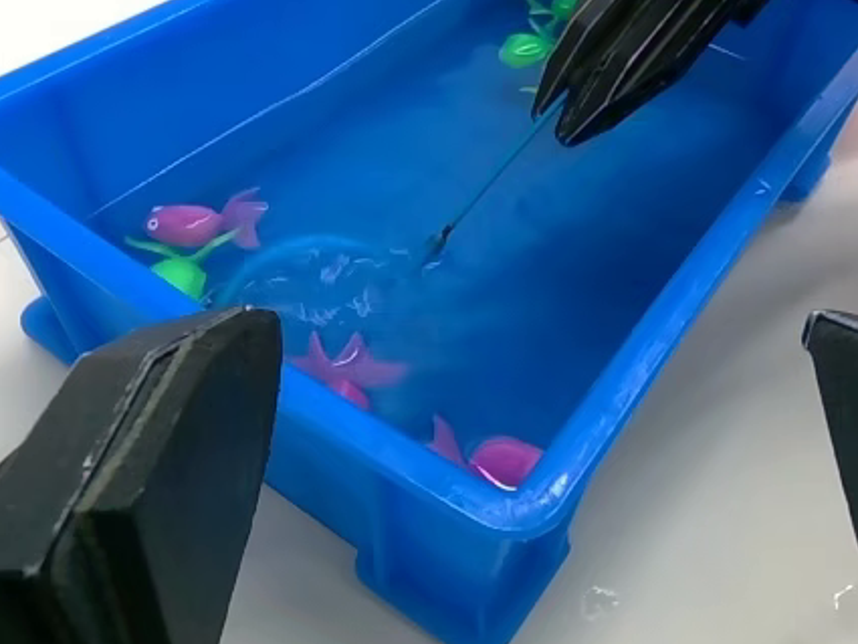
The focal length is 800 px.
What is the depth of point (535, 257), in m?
0.275
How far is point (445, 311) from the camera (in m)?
0.256
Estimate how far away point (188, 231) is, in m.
0.256
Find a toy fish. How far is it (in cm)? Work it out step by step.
Position in the image: (182, 225)
Opposite edges: (153, 237), (260, 217)
Apparent size = √((260 − 153)² + (237 − 217)²) = 109 px
Actual size ≈ 3.5 cm
Depth = focal length × actual size ÷ apparent size = 800 × 3.5 ÷ 109 = 25.7 cm
